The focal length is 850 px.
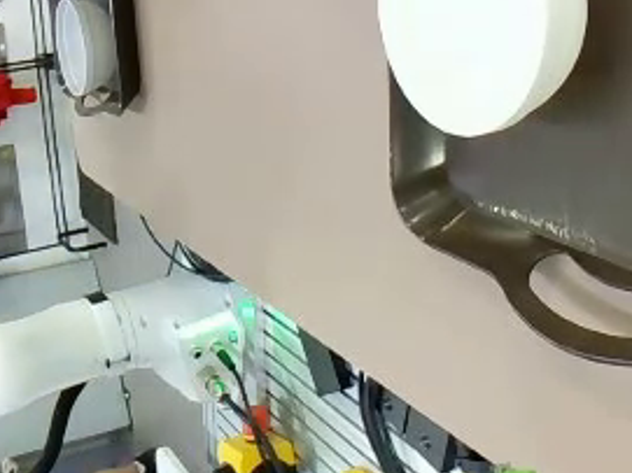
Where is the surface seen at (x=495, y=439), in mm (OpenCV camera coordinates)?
(106, 118, 479)

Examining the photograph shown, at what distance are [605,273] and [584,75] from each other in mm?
90

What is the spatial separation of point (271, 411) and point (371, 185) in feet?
2.083

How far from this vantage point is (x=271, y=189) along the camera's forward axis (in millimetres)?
669

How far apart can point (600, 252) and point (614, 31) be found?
10.2 cm

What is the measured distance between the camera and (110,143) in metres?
1.042

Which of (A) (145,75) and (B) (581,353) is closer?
(B) (581,353)

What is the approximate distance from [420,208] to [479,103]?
0.121 meters

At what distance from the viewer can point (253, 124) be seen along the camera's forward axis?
0.674 meters

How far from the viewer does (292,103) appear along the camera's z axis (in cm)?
61.1

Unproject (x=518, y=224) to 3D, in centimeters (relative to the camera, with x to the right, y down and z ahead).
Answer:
(10.4, -0.6, 42.4)

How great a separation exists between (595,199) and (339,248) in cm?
24.8

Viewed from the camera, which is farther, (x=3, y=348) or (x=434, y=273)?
(x=3, y=348)

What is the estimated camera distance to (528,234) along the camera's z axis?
1.372 ft

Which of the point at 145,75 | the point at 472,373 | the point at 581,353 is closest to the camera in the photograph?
the point at 581,353

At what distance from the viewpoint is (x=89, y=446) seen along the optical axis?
4627 millimetres

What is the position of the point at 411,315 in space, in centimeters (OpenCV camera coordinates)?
(6.1, 5.0, 53.1)

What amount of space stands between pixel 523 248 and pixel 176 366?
2.549 feet

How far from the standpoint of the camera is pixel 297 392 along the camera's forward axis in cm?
102.9

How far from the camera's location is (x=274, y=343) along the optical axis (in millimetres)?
1057

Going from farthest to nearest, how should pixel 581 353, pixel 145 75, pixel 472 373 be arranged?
pixel 145 75 → pixel 472 373 → pixel 581 353

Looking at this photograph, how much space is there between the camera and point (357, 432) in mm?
925

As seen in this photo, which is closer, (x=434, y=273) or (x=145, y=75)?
(x=434, y=273)
